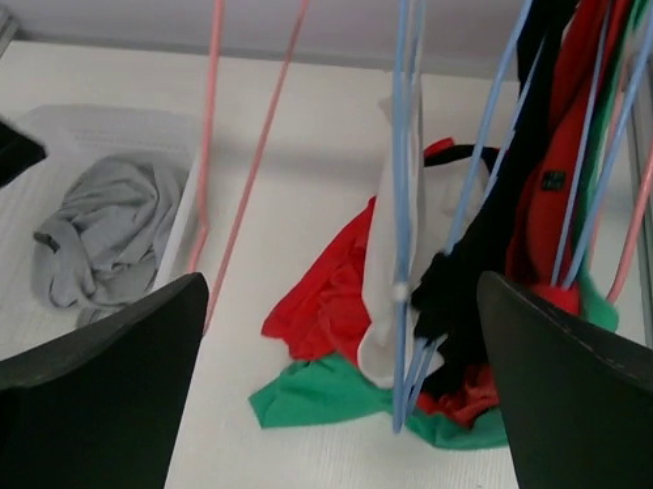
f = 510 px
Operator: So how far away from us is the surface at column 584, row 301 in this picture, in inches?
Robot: 9 inches
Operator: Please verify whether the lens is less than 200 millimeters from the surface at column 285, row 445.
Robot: No
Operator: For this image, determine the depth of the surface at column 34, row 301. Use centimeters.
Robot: 67 centimeters
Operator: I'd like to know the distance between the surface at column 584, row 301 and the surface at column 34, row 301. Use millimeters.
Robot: 656 millimeters
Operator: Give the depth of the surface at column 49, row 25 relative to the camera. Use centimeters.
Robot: 86 centimeters
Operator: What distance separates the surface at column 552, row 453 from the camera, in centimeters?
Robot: 10 centimeters
